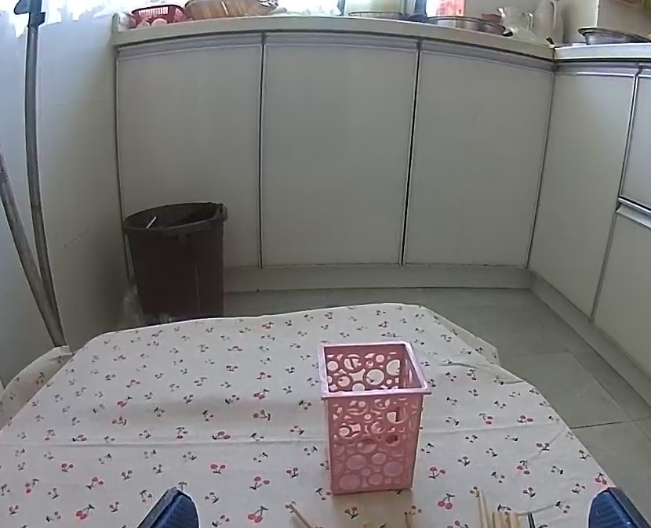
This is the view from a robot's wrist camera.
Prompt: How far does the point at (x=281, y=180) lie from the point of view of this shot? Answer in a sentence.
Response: The distance from the camera to the point at (x=281, y=180) is 131 cm.

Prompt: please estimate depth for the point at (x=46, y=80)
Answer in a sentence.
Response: The range from the camera to the point at (x=46, y=80) is 81 cm.

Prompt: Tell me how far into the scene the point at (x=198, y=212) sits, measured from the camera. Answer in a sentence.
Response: From the look of it, the point at (x=198, y=212) is 126 cm from the camera.

